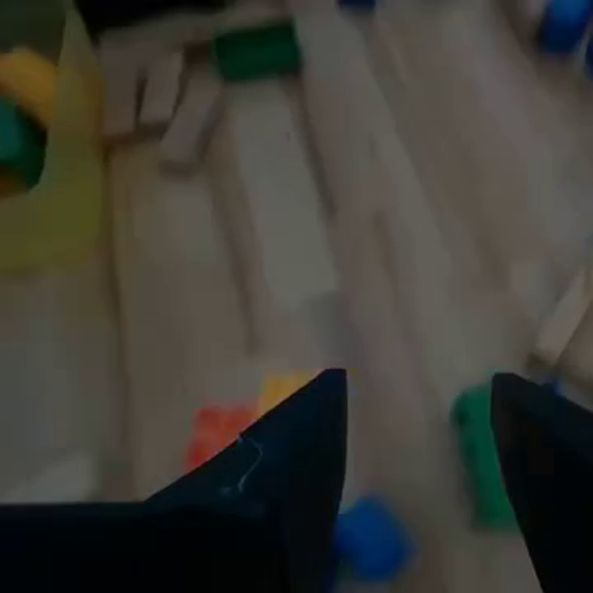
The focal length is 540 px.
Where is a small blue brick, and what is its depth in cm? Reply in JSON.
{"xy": [374, 546], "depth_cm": 23.2}
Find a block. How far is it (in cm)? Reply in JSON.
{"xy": [18, 71], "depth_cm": 36.2}
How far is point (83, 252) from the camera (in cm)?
35.3
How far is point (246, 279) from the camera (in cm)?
33.4
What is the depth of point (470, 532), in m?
0.260
